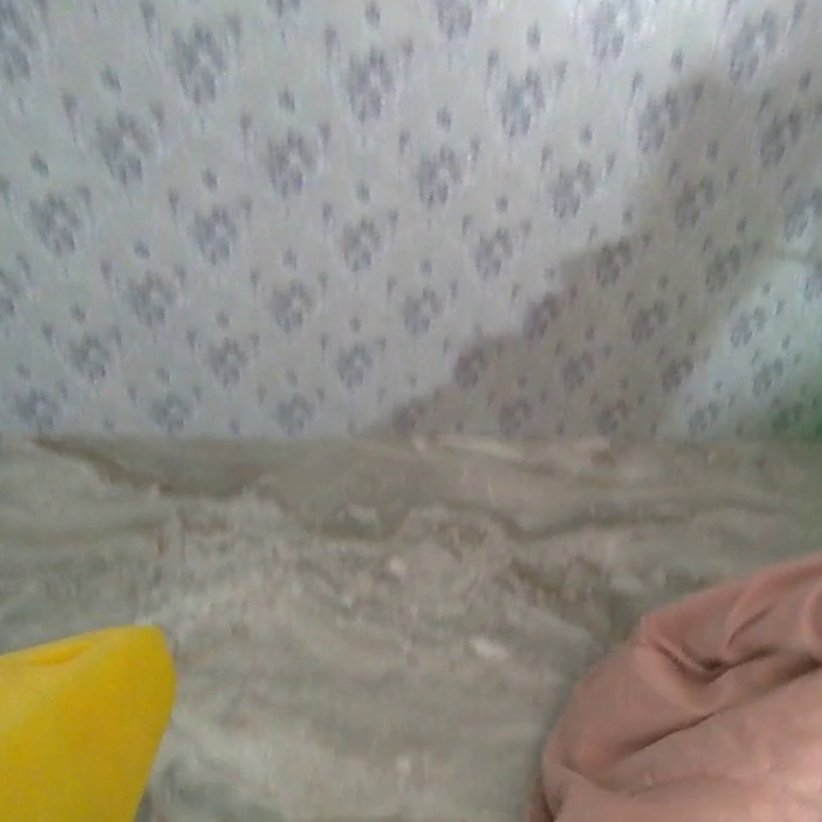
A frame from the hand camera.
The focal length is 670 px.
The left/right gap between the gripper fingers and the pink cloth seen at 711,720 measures 13.0cm right.
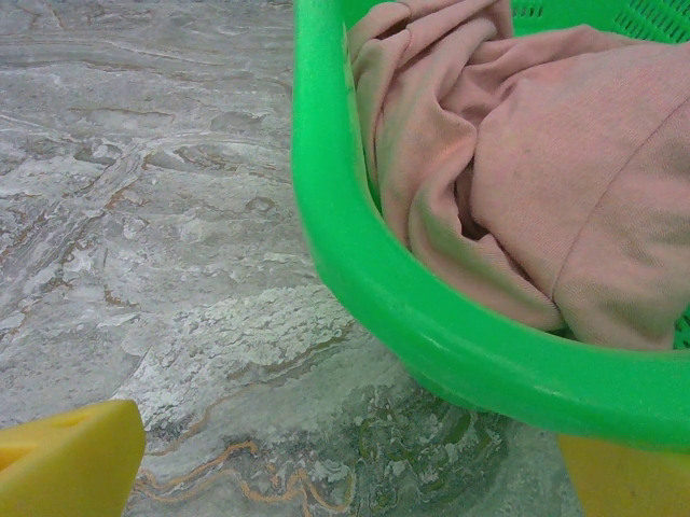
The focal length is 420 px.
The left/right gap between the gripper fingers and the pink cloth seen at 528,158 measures 6.4cm right.
